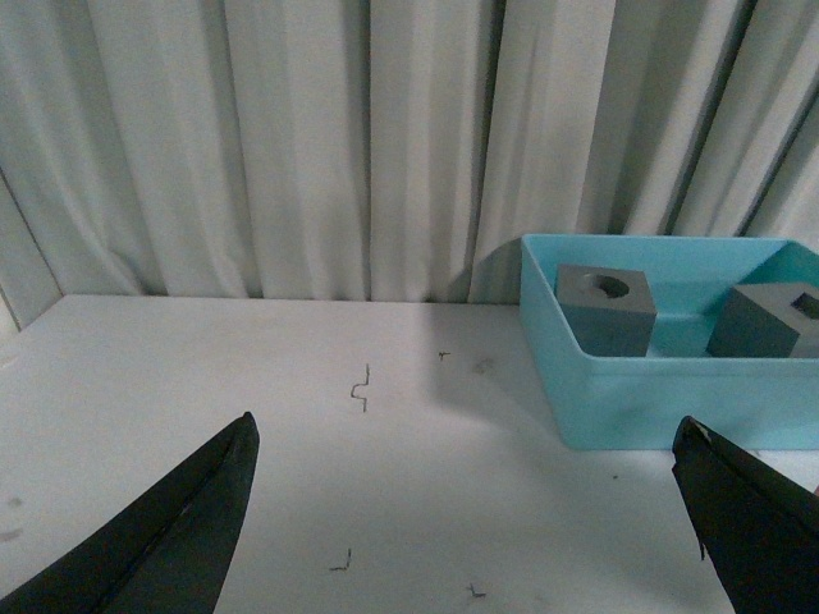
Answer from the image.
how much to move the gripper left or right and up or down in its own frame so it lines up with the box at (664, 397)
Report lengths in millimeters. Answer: right: 189 mm / down: 183 mm
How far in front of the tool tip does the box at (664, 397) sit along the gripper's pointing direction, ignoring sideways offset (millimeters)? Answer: 231 mm
